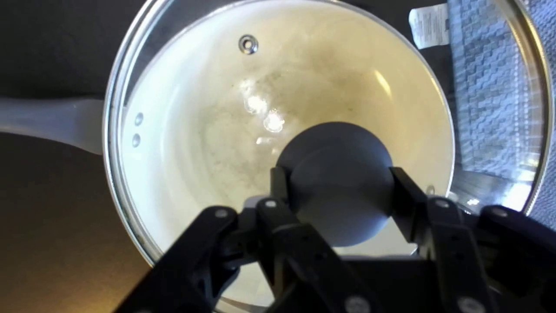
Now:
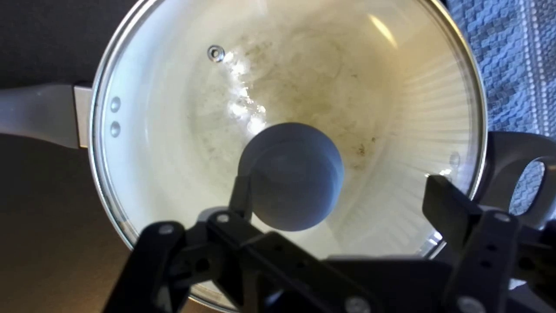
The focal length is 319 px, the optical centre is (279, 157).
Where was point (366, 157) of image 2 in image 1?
hidden
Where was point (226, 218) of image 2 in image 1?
on the gripper
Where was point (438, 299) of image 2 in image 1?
on the gripper
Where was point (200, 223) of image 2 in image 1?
on the gripper
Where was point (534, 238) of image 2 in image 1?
on the gripper
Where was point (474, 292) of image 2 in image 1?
on the gripper
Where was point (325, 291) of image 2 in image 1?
on the gripper
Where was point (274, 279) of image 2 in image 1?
on the gripper
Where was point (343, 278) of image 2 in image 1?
on the gripper
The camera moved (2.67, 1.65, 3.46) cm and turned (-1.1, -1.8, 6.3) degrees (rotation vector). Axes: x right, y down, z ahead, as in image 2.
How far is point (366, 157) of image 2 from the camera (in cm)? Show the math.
In image 1: hidden, so can't triangulate
Depth ≈ 27.1 cm
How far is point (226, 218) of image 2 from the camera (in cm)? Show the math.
In image 1: it moves with the camera, so can't triangulate
Depth ≈ 11.6 cm
